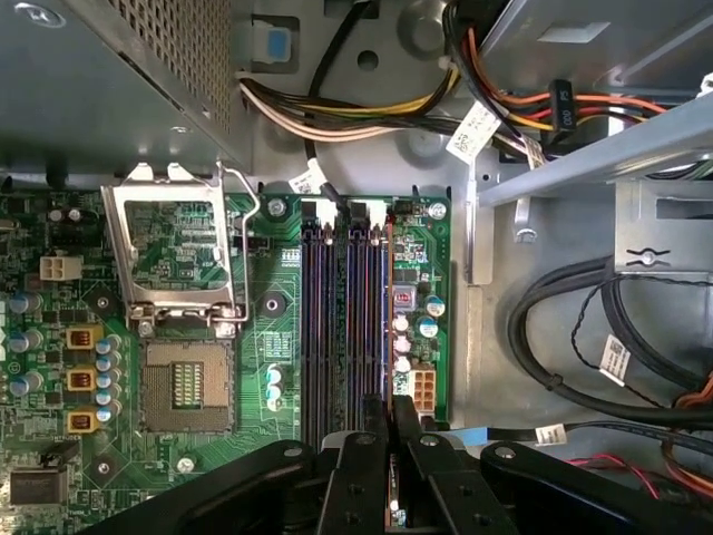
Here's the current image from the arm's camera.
Is the point at x=447, y=486 nearer to the point the photo was taken from than the ram at x=390, y=324?
yes
The point at x=193, y=469 is how far from the camera? [mm]
approx. 199 mm
Need depth of the point at x=299, y=83 from the camera. [mm]
approx. 205 mm
am i right that the point at x=100, y=472 is further from camera than the point at x=670, y=52
yes
Camera-to-point at x=206, y=280 range? [mm]
approx. 196 mm
Guess how far the point at x=334, y=289 is from the lens. [mm]
approx. 195 mm
